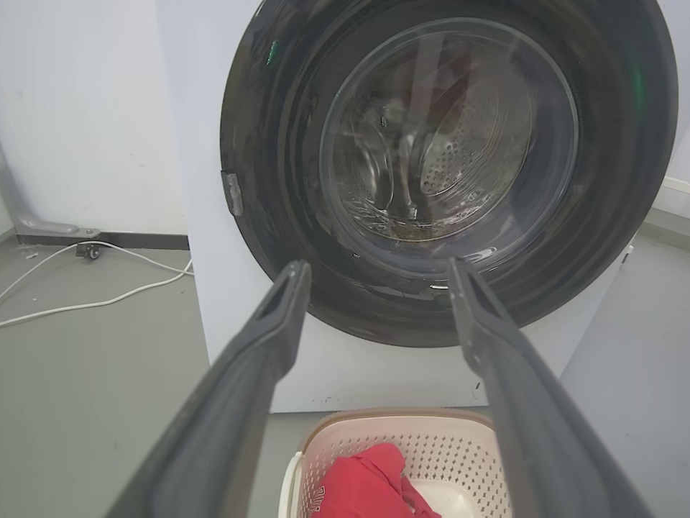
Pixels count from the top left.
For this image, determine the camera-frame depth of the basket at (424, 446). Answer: 0.533 meters
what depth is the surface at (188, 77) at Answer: 0.361 meters
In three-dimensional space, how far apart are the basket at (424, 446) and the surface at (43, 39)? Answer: 1.211 meters
